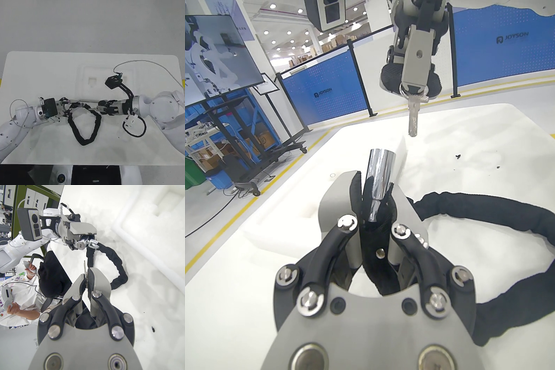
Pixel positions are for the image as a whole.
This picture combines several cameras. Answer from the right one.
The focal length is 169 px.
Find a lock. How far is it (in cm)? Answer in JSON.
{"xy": [379, 168], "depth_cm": 11.5}
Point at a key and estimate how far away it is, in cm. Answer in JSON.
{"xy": [414, 119], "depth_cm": 14.4}
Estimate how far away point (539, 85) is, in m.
2.08
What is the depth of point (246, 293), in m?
0.21
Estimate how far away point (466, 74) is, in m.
2.42
